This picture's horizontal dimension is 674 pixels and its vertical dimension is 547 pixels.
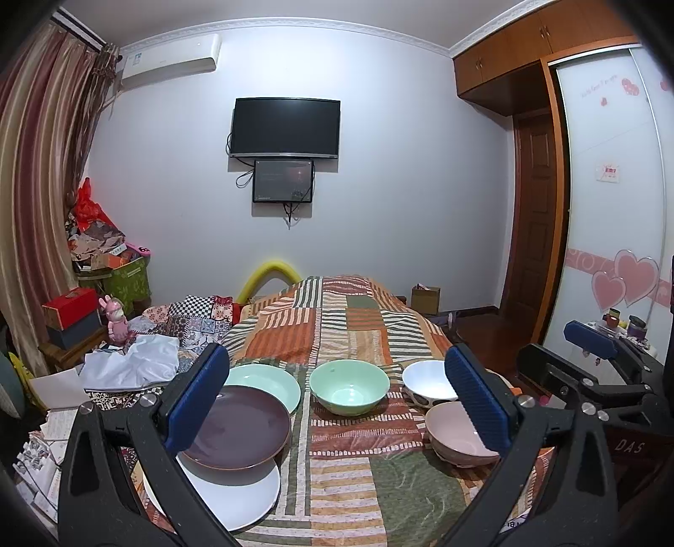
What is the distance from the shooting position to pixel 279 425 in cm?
34.4

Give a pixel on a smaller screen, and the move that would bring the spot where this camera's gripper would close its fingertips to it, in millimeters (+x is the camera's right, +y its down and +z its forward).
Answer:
[283, 181], offset (-354, -624, 1458)

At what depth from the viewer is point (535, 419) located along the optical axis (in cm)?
5.1

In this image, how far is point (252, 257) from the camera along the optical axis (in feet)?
5.73

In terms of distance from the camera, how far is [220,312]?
1.12 meters

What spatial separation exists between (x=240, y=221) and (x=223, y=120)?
75.5cm

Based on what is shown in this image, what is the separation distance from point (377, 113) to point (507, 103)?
1245 mm

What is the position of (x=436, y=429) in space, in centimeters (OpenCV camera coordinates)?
(15.4, 24.7, 32.8)

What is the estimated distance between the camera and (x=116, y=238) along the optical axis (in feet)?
4.57

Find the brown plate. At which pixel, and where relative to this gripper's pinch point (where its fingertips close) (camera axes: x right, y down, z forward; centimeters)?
(244, 429), offset (-14.9, 21.8, 20.8)

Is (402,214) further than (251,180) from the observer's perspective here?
Yes

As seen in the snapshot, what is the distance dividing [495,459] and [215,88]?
7.315ft

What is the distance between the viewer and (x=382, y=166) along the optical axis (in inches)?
69.41

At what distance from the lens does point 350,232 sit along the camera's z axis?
1842 mm

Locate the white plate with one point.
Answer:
(236, 496)

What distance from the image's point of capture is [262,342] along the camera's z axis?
65.0 cm

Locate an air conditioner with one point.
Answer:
[170,61]

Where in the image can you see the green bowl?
[349, 387]

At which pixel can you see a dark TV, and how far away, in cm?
(286, 128), 150.2 cm

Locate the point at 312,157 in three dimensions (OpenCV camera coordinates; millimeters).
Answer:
(-169, -759, 1599)

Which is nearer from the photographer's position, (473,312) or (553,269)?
(553,269)

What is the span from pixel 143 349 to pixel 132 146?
1.60 meters

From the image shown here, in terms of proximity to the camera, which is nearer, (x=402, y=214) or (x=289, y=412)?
(x=289, y=412)
